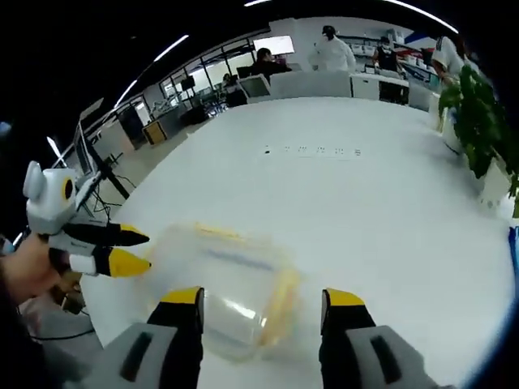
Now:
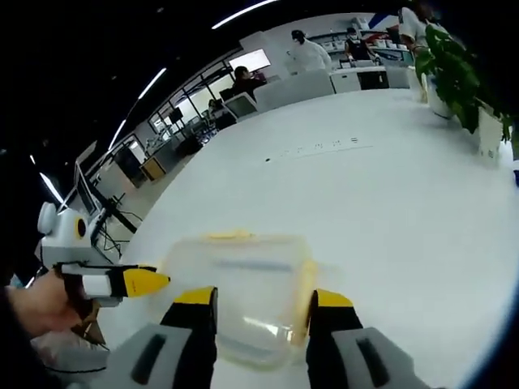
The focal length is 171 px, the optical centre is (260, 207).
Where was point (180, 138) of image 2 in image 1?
[187, 107]
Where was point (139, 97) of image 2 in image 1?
[154, 60]
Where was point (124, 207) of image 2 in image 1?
[120, 167]
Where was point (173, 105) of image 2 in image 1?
[187, 72]
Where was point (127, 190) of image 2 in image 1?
[125, 151]
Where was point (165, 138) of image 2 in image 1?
[172, 104]
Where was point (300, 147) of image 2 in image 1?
[302, 147]
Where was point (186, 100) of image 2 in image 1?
[201, 69]
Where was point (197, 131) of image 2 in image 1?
[206, 102]
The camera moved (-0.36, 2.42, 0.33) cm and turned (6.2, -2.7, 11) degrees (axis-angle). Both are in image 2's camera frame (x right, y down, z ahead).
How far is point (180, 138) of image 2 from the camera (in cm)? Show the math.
Same point in image 1: (187, 107)
Lens distortion: too large to triangulate
Estimated depth ≈ 443.5 cm
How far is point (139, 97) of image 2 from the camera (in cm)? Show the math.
Same point in image 1: (154, 60)
Lens distortion: too large to triangulate
Estimated depth ≈ 294.4 cm
